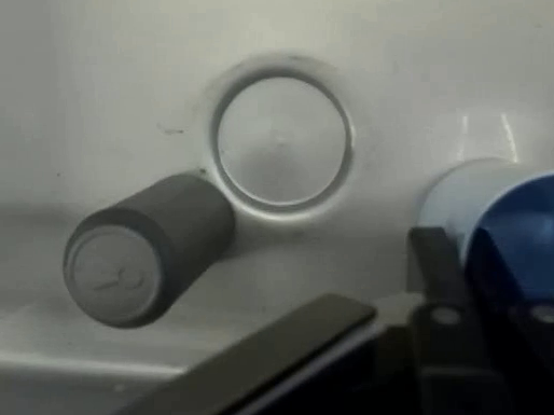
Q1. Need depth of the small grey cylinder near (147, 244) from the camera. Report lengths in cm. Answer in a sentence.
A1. The camera sees the small grey cylinder near (147, 244) at a depth of 17 cm.

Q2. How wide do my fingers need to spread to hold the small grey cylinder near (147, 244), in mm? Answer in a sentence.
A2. The small grey cylinder near (147, 244) is roughly 27 mm across.

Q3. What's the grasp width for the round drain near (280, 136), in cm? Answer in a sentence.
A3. To grasp the round drain near (280, 136), the gripper must open about 4 cm.

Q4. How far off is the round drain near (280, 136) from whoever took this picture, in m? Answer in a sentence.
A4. In camera coordinates, the round drain near (280, 136) has a depth of 0.23 m.

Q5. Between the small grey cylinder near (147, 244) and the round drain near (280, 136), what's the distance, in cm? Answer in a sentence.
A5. The Euclidean distance from the small grey cylinder near (147, 244) to the round drain near (280, 136) measures 7 cm.

